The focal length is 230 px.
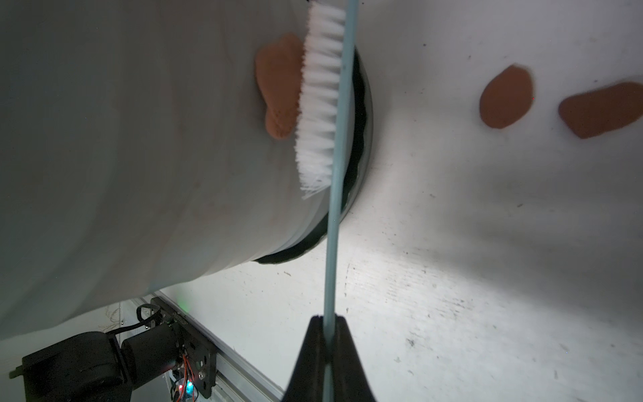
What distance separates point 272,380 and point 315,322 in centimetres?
20.5

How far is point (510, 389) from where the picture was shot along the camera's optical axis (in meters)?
0.128

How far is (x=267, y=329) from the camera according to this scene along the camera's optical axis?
0.239 metres

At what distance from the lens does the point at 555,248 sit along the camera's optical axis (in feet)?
0.380

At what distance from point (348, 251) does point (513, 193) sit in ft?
0.362

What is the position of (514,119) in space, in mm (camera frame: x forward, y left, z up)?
(123, -106, 41)

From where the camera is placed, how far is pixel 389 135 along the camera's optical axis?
0.526ft

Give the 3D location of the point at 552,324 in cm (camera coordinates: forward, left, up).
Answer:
(11.7, -12.1, -6.0)

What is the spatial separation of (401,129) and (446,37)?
56mm

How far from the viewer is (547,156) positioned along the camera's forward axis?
0.116 meters

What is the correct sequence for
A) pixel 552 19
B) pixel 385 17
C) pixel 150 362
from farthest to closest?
pixel 150 362 → pixel 385 17 → pixel 552 19

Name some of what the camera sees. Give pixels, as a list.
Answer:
- brush (322,104)

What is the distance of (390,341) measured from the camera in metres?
0.165

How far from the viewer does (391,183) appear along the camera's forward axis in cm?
16.0

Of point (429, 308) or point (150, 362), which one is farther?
point (150, 362)

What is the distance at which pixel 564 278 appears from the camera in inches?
4.51

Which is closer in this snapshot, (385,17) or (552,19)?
(552,19)
